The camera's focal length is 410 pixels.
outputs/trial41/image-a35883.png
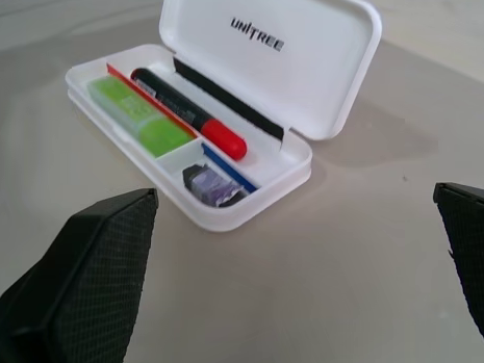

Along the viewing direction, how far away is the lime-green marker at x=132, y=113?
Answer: ~28.1 centimeters.
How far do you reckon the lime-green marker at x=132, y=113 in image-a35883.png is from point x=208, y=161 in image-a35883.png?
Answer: ~6.5 centimeters.
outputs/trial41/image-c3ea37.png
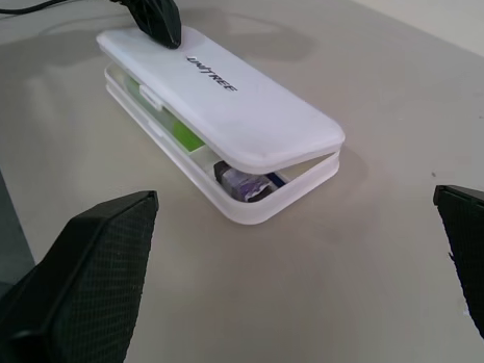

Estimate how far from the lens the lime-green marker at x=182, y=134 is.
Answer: ~26.7 centimeters.
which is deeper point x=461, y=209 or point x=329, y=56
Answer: Point x=329, y=56.
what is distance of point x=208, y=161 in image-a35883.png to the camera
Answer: ~26.5 centimeters.
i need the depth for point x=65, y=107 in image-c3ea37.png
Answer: ~32.0 centimeters.
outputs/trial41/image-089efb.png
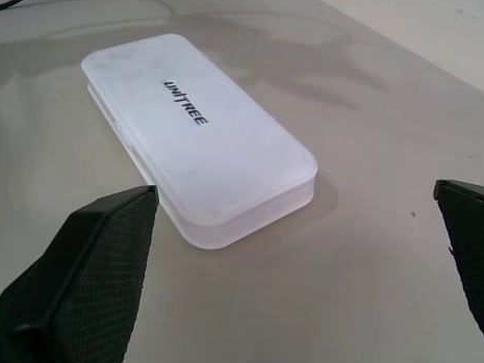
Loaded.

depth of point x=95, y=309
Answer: ~6.9 centimeters.
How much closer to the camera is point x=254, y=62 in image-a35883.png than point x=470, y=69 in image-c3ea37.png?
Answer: 5.2 centimeters.
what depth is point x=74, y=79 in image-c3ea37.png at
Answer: ~34.7 centimeters.
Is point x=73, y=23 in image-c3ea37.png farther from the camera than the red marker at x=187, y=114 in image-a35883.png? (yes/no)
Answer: Yes.
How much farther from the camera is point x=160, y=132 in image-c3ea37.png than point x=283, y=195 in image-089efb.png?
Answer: 3.9 centimeters.
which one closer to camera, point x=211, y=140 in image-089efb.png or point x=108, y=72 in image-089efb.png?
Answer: Point x=211, y=140 in image-089efb.png.
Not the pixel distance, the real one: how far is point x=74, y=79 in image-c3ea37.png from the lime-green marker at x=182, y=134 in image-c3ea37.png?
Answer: ~14.1 centimeters.
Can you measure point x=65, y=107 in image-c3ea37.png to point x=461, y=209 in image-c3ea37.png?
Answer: ~30.3 centimeters.
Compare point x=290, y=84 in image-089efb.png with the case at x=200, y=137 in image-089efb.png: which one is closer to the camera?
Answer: The case at x=200, y=137 in image-089efb.png.
